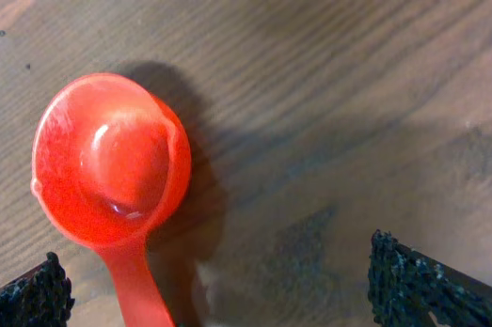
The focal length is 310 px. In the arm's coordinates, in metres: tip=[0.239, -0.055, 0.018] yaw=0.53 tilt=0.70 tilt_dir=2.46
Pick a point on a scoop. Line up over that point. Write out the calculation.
Scoop: at (113, 158)
Where the gripper would land: (229, 269)
Gap right in the image: about -0.054 m
Gap up in the image: about 0.048 m
Image right, in the arm's axes = (cos(yaw), sin(yaw)) = (cos(0.53), sin(0.53)) = (0.863, 0.506)
Image up, in the arm's axes = (-sin(yaw), cos(yaw)) = (-0.506, 0.863)
Move = gap right * image right + gap up * image up = -0.054 * (0.863, 0.506) + 0.048 * (-0.506, 0.863) = (-0.071, 0.014) m
Goal = tip + move = (0.239, -0.055) + (-0.071, 0.014) = (0.168, -0.041) m
Length of the move = sqrt((-0.071)^2 + 0.014^2) = 0.072 m
Lined up before the move (within 0.02 m)? 0.072 >= 0.02, so no
